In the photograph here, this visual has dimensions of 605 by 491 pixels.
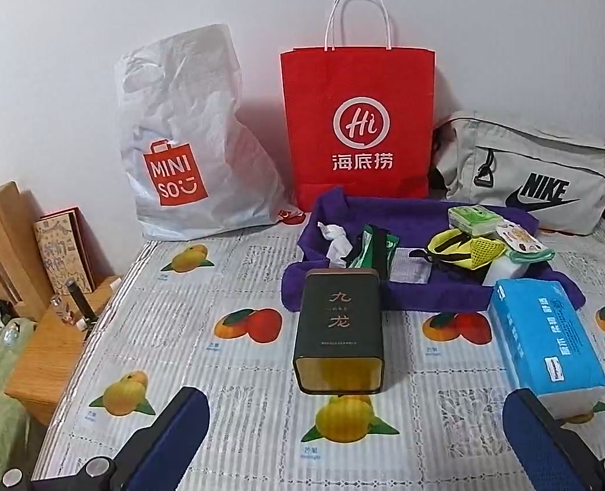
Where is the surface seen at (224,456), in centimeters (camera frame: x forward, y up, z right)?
(27.5, -18.7, -7.8)

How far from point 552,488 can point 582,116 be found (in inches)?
32.03

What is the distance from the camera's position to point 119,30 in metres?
0.54

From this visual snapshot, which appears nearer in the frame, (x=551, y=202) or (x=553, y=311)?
(x=553, y=311)

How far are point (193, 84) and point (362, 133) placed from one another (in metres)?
0.26

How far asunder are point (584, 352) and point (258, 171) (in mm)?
493

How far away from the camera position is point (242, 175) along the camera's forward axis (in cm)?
50.8

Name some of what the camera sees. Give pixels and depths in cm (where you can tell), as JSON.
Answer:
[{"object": "yellow mesh pouch", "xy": [469, 247]}, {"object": "fruit-print tablecloth", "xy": [351, 467], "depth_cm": 25.6}, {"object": "red paper bag", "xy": [359, 126], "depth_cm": 51.9}, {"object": "grey Nike bag", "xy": [530, 172], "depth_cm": 48.2}, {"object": "crumpled tissue", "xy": [335, 236], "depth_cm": 50.9}, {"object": "blue tissue pack", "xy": [547, 340], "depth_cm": 26.8}]

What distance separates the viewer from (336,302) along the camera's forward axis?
1.110 feet

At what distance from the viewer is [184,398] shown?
0.10m

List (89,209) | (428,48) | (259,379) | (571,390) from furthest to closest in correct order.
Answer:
(89,209) > (428,48) > (259,379) > (571,390)

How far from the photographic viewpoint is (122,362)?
37.9 cm

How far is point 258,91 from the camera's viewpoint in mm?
608

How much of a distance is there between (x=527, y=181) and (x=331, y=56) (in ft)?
1.19

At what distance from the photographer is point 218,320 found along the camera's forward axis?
0.42 meters

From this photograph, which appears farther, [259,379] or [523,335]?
[259,379]

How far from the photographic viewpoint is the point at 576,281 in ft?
1.33

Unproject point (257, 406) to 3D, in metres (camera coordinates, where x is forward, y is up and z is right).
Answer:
(0.321, -0.155, -0.048)
